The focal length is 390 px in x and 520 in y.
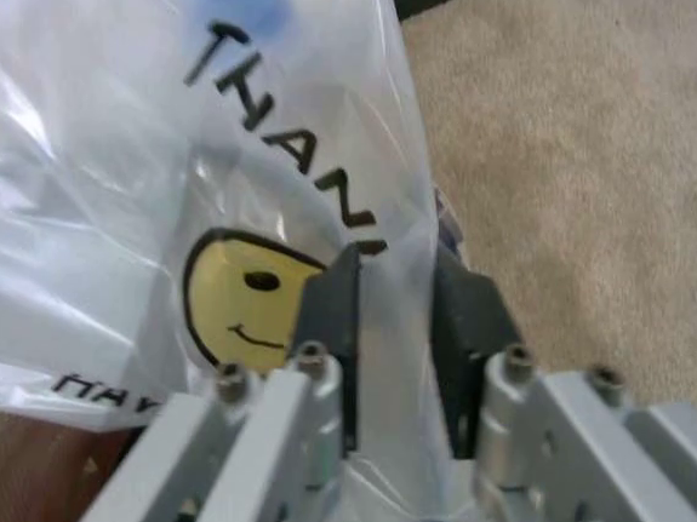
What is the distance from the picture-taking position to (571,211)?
0.568 m

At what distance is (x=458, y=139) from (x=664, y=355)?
13.68 inches

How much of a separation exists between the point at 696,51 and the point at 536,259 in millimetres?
583

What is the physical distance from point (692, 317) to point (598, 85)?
1.082ft

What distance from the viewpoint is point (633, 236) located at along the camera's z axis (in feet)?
1.859

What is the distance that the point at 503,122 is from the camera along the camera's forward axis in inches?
23.77

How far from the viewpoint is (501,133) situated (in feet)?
1.953

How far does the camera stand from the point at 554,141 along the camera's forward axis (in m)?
0.614

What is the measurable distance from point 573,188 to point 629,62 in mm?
297

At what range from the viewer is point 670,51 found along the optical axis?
2.462 ft

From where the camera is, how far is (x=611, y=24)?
2.453 feet

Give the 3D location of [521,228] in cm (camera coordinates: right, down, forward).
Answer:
(24.3, -3.4, 54.3)

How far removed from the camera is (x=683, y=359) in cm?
49.9

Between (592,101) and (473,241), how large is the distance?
0.338 metres

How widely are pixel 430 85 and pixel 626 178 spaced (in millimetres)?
330

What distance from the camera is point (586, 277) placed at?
52.8cm

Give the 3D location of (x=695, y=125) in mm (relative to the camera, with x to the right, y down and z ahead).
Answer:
(615, -181, 680)

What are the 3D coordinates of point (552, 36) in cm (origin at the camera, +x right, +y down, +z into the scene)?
(36.6, -30.2, 69.9)
